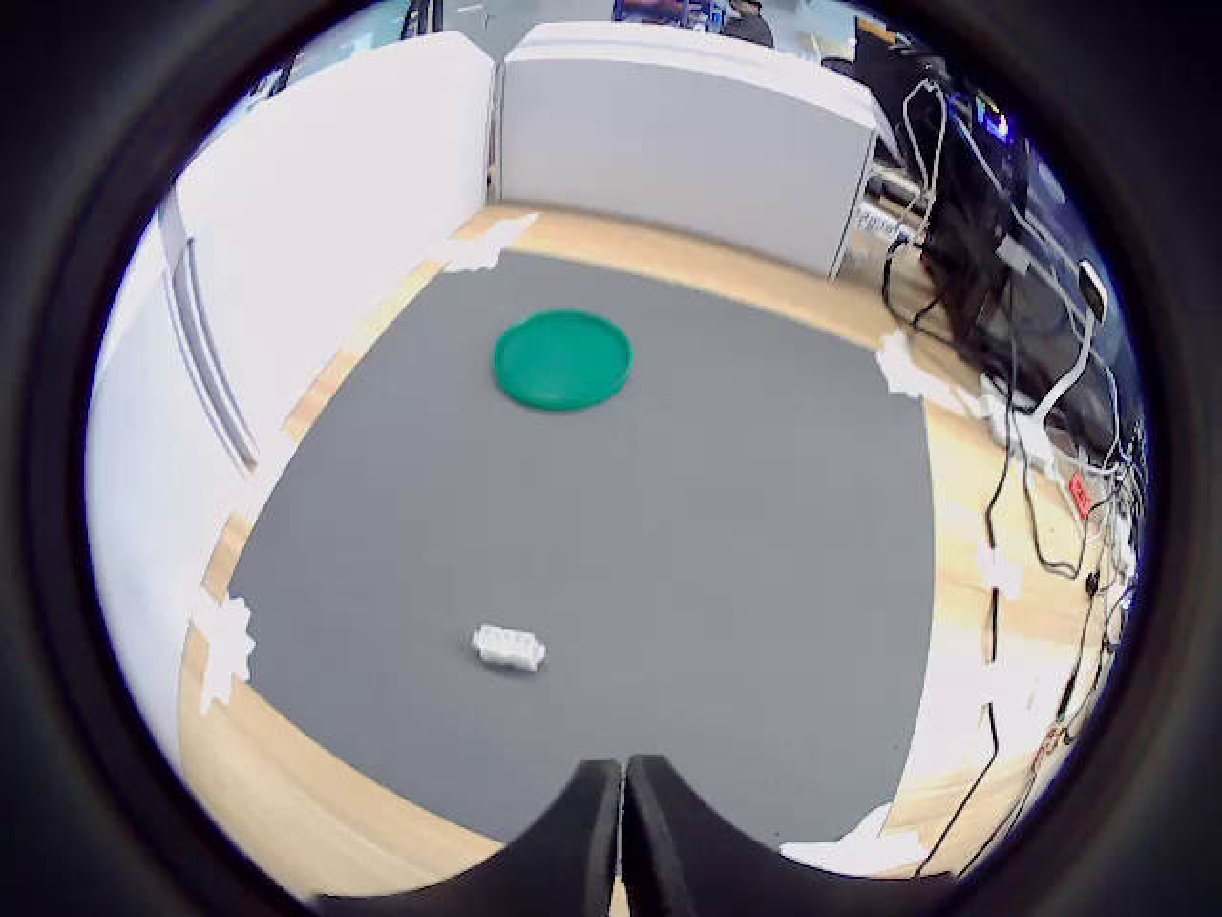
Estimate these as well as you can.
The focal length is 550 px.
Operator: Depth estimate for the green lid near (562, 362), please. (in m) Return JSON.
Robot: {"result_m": 0.324}
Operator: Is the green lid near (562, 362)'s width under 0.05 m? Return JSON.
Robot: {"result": false}
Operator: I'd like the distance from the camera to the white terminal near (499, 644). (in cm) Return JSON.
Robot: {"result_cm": 20.7}
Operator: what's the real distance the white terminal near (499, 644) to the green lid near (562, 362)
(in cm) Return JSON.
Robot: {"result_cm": 18.0}
